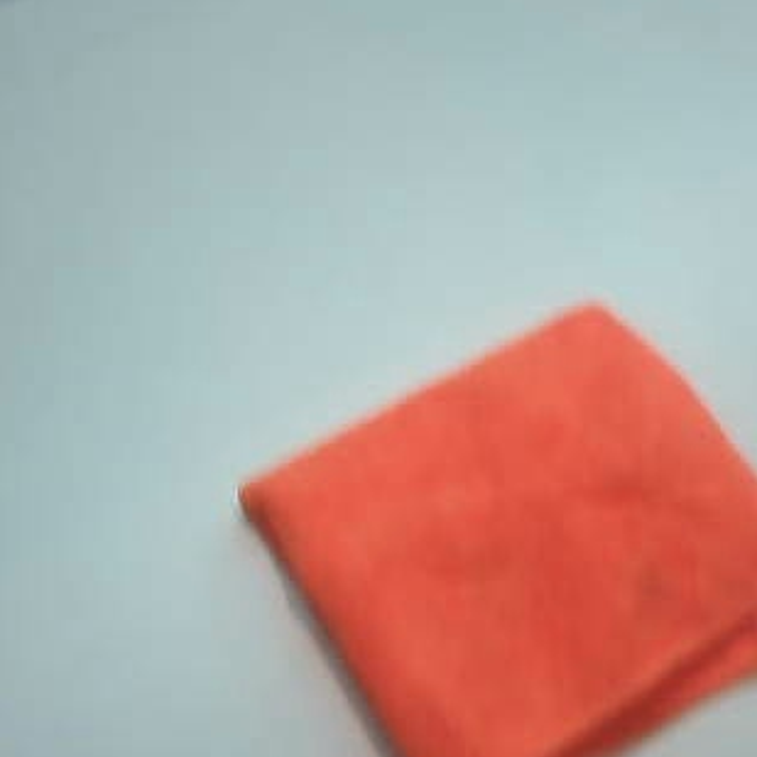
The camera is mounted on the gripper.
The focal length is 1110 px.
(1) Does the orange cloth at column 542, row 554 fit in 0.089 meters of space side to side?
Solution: no
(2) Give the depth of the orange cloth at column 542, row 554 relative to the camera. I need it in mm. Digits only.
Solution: 374
